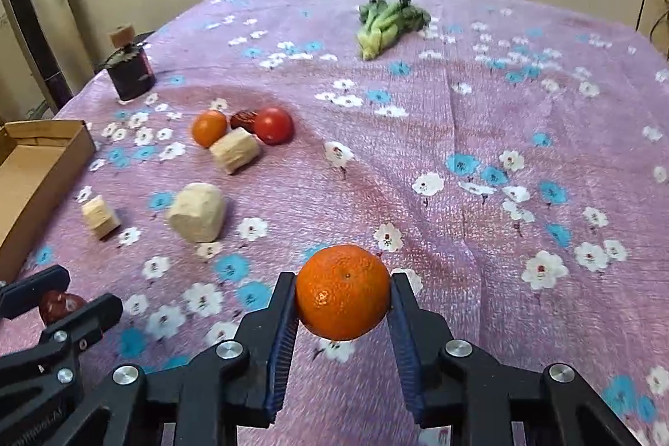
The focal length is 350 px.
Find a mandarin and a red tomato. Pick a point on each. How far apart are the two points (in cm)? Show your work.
Mandarin: at (342, 284), depth ≈ 10.4 cm
Red tomato: at (272, 122), depth ≈ 26.6 cm
Gap in the image plane ≈ 9.8 cm
Depth gap = 26.6 - 10.4 = 16.2 cm
Straight-line distance = √(gap in the image plane² + depth gap²) = √(9.8² + 16.2²) = 18.9 cm
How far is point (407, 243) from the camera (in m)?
0.204
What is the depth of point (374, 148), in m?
0.256
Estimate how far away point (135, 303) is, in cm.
19.2
